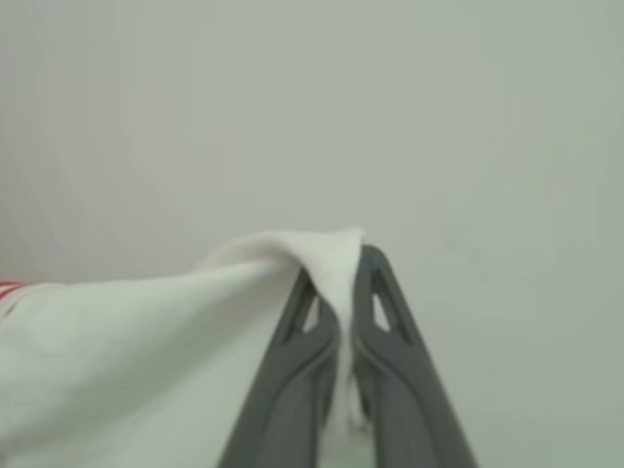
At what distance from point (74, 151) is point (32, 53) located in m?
0.06

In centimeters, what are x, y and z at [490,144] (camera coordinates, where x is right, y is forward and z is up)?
(9.5, 28.0, 4.8)

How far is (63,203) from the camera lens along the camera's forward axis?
0.31m

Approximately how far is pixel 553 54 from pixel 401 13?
0.08 metres

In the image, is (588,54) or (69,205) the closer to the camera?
(588,54)

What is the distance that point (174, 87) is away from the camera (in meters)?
0.29

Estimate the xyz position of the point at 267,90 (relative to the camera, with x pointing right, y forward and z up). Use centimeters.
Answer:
(-2.4, 28.7, 7.7)

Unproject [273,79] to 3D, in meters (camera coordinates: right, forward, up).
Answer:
(-0.021, 0.286, 0.083)

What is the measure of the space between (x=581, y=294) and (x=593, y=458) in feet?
0.33

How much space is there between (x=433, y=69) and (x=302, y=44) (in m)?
0.07

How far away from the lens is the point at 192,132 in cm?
29.5

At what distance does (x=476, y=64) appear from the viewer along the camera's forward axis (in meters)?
0.27

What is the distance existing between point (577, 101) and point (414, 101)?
85 mm

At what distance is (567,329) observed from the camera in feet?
0.96

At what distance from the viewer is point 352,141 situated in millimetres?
287

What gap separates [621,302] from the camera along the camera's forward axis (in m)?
0.29

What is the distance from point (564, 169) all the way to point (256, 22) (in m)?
0.18

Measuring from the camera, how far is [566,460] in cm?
30.3

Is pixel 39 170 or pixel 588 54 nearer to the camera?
pixel 588 54

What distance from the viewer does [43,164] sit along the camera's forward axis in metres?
0.31
